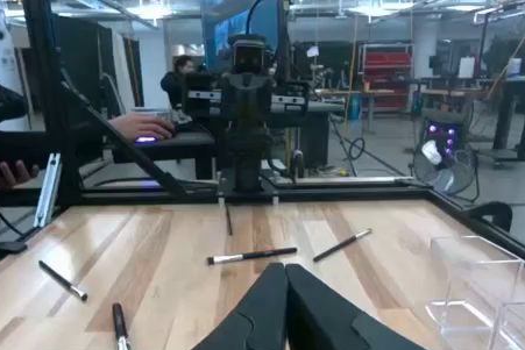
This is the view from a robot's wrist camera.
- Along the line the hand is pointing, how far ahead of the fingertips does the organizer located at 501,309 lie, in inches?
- I'd say 9.0 in.
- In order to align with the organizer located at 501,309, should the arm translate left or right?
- For the organizer located at 501,309, it's right.
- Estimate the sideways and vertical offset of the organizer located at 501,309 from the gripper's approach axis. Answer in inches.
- Move the gripper 9.8 in to the right and 6.9 in down.
